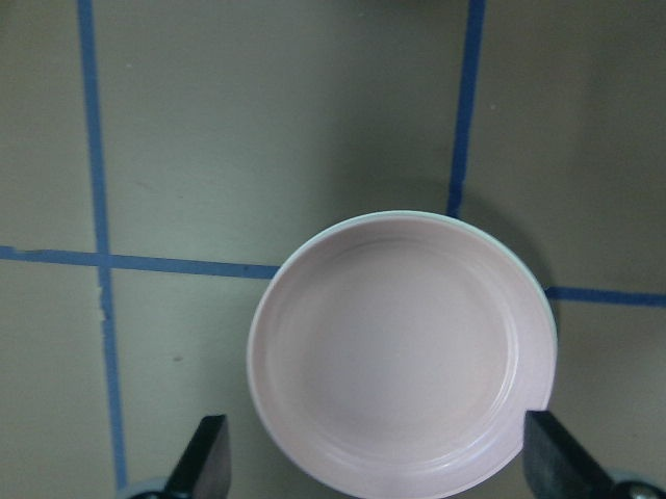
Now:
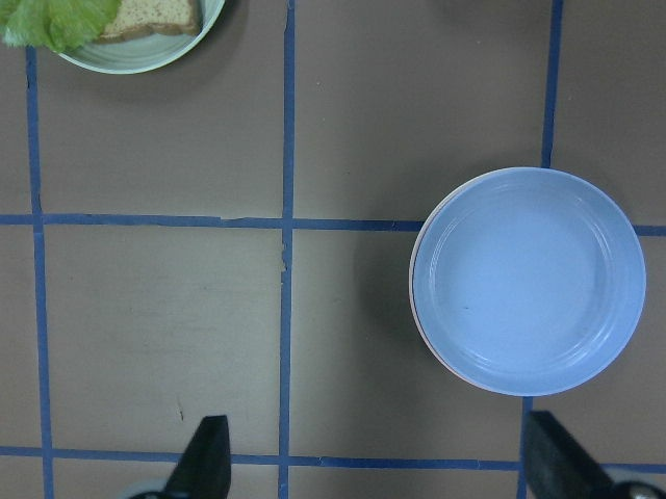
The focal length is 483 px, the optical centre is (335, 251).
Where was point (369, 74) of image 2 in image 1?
[207, 57]
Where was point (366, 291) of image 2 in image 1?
[211, 351]
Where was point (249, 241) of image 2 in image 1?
[53, 281]
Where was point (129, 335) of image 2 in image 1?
out of view
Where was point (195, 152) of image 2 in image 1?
out of view
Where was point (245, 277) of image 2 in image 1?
[52, 325]
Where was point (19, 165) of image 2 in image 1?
out of view
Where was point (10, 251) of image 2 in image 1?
out of view
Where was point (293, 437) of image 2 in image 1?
out of view
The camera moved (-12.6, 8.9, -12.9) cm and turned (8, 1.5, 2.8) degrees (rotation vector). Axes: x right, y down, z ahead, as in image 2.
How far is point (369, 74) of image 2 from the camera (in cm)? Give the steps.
Match in image 1: (207, 57)
Lens distortion: small
Corrected for the turn = (207, 57) rotated by (-8, -1.5, -2.8) degrees = (192, 137)
Parallax in x = 192 - 369 = -177 px
Pixels from centre = 192 - 335 = -143 px
Depth = (focal length * move right - pixels from centre * move ahead) / parallax = (483 * (-12.6) - (-143) * (-12.9)) / (-177) = (-6085.8 - 1844.7) / (-177) = -7930.5 / (-177) = 44.8 cm
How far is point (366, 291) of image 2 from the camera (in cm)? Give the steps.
Match in image 1: (211, 351)
Lens distortion: small
Corrected for the turn = (211, 351) rotated by (-8, -1.5, -2.8) degrees = (199, 432)
Parallax in x = 199 - 366 = -167 px
Pixels from centre = 199 - 335 = -136 px
Depth = (focal length * move right - pixels from centre * move ahead) / parallax = (483 * (-12.6) - (-136) * (-12.9)) / (-167) = (-6085.8 - 1754.4) / (-167) = -7840.2 / (-167) = 46.9 cm
